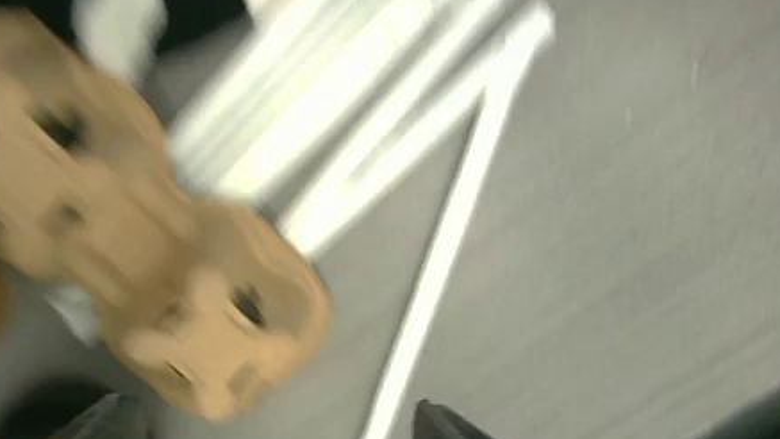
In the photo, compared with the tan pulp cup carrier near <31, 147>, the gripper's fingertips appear lower.
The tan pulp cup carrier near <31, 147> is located 7.2 inches from the end effector's fingertips.
